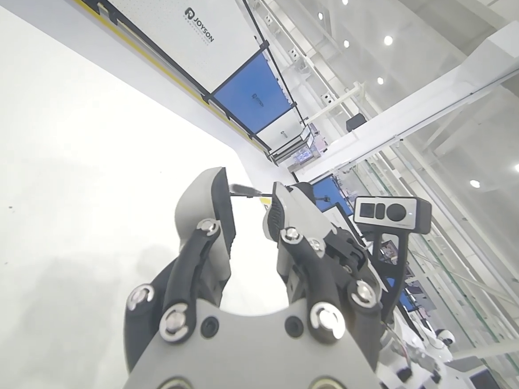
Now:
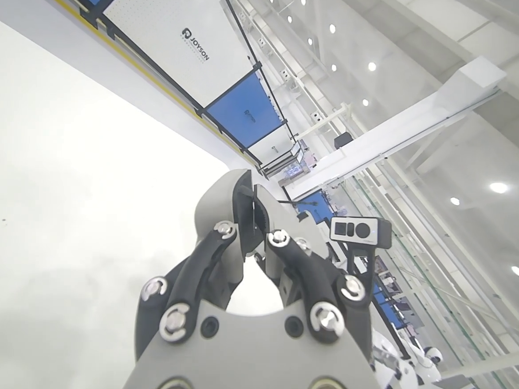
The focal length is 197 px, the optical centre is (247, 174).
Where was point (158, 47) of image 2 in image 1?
[160, 30]
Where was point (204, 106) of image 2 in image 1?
[210, 91]
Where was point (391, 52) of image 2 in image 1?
[411, 23]
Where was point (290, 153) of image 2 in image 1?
[300, 137]
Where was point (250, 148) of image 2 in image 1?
[258, 134]
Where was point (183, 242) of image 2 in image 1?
hidden
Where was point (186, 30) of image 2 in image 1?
[189, 10]
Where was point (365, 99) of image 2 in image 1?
[380, 77]
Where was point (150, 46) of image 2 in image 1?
[153, 30]
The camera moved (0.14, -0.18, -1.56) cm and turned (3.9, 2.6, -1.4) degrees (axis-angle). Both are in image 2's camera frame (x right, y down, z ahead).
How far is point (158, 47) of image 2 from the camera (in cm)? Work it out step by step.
In image 1: (160, 30)
Lens distortion: small
Without the rotation = (160, 30) rotated by (-3.9, -2.6, 1.4) degrees = (157, 45)
Shift in y = 45 - 47 = -2 px, too small to triangulate
Depth by eye: about 152.9 cm
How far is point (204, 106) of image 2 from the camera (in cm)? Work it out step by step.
In image 1: (210, 91)
Lens distortion: small
Without the rotation = (210, 91) rotated by (-3.9, -2.6, 1.4) degrees = (204, 105)
Shift in y = 105 - 106 = -1 px, too small to triangulate
Depth by eye: about 209.6 cm
